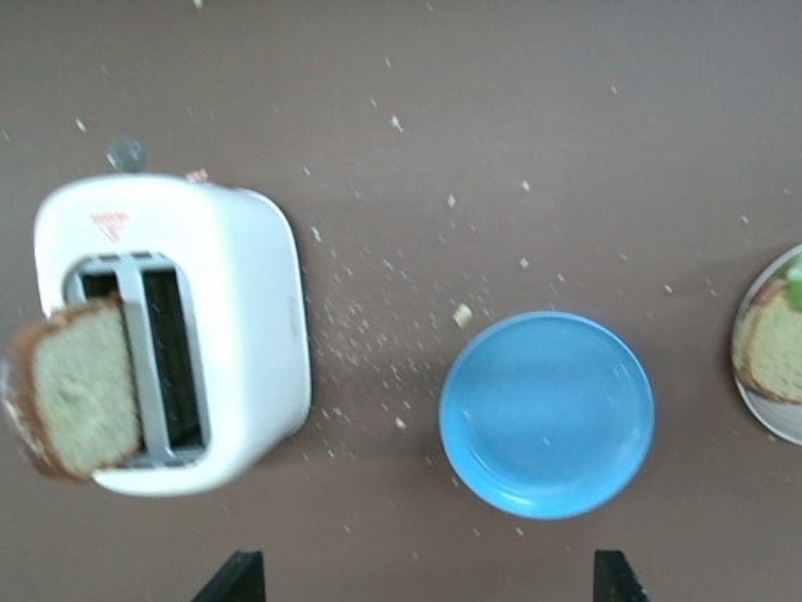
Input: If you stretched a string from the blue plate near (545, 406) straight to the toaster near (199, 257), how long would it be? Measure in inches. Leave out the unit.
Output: 12.8
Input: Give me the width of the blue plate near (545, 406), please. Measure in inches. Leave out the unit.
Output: 7.8
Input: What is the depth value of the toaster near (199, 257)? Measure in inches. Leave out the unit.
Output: 14.4
